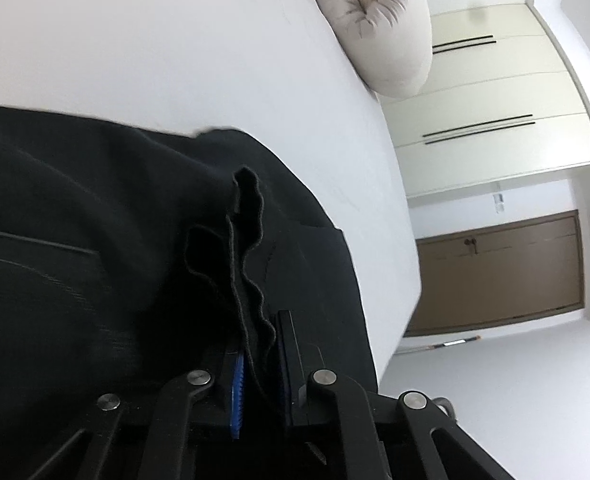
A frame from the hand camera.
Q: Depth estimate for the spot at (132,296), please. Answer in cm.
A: 12.8
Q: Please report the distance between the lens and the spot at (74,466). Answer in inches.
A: 1.5
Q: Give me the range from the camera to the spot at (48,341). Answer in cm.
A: 9.0
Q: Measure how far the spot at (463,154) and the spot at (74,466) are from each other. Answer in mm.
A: 3146
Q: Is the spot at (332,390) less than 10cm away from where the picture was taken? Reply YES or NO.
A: YES
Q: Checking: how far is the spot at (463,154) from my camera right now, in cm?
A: 250.6
